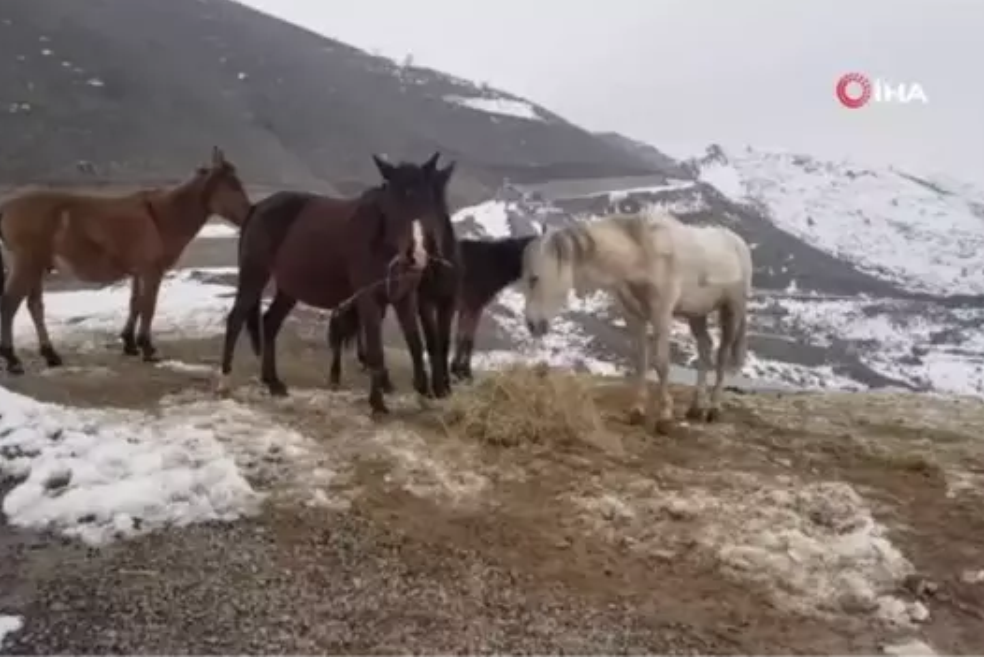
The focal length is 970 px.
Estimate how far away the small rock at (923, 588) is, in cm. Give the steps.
Opposite edges: (905, 579), (936, 593)
Real span ≈ 16.9 cm
Span in pixels = √((936 - 905)² + (593 - 579)²) = 34 px
Distance = focal length · real span / span in pixels = 970 · 16.9 / 34 = 482.1 cm
